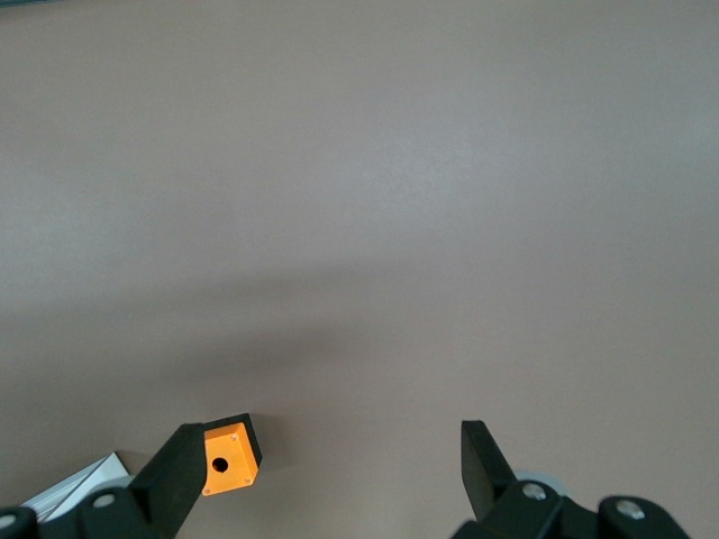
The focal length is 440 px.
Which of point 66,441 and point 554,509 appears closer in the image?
point 554,509

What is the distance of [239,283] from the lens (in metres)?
0.621

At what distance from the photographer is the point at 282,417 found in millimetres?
649

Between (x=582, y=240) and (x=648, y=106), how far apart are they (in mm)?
200

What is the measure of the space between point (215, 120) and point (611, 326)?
0.634 m

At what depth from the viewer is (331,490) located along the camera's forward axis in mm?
665

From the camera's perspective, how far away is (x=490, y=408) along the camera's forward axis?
2.122 ft

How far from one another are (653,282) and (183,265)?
674 mm

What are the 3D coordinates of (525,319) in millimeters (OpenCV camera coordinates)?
(236, 70, 629)

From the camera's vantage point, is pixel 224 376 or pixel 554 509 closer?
pixel 554 509

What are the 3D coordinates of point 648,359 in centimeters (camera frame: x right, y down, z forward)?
(42.3, 13.1, 63.6)

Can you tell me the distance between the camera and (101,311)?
626mm

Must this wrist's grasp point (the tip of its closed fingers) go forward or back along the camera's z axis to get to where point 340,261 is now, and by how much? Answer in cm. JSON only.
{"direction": "forward", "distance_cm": 45.3}

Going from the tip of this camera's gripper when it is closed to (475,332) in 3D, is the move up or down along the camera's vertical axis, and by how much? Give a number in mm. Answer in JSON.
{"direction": "down", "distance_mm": 30}

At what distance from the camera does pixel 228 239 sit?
61.3 centimetres

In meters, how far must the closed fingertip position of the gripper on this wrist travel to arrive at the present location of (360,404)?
0.502

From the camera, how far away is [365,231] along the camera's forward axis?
0.611 meters

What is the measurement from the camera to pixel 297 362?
63.7 cm

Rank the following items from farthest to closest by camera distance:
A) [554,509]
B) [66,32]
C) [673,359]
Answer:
[673,359], [66,32], [554,509]

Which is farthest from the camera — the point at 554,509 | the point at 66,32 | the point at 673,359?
the point at 673,359

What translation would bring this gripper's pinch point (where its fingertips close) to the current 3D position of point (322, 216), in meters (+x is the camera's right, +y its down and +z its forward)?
(-0.044, -0.137, 0.444)

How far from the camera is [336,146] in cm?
59.5

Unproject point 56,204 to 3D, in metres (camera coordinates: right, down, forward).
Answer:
(-0.430, -0.093, 0.606)

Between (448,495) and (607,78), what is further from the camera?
(448,495)

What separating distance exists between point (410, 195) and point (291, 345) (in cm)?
27.4

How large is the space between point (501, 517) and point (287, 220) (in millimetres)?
545

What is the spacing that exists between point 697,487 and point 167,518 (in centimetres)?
82.8
